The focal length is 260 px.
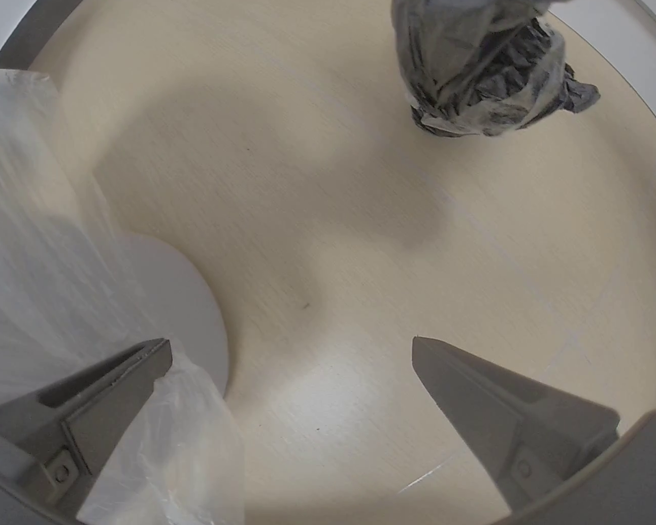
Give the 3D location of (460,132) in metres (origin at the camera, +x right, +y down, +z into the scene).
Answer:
(0.076, -0.068, 0.128)

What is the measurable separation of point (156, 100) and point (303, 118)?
0.173 metres

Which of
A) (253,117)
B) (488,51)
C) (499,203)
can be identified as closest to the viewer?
(488,51)

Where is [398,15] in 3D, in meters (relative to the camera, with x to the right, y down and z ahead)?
(0.033, -0.097, 0.078)

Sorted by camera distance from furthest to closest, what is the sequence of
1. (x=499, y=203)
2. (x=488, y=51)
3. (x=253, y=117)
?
(x=253, y=117) > (x=499, y=203) > (x=488, y=51)

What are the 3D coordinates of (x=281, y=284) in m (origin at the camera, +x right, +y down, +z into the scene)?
(-0.034, 0.016, 0.191)

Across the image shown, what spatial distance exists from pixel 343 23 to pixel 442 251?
218mm

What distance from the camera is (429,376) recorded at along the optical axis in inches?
3.63

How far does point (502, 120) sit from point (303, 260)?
146mm

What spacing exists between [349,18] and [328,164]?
0.506ft

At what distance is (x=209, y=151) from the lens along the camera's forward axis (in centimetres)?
19.8

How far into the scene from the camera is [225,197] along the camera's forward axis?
19.6 centimetres

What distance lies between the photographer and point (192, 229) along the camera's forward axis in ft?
0.656

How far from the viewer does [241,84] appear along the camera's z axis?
194 millimetres

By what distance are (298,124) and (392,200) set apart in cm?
9.5

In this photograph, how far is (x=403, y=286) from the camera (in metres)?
0.180

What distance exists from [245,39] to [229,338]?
282mm

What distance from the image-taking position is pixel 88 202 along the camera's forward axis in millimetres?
216

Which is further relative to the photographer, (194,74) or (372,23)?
(194,74)

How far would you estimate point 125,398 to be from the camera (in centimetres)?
6.1

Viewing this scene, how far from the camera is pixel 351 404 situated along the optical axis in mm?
184

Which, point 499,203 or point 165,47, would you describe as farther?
point 165,47

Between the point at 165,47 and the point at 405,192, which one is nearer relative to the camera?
the point at 405,192
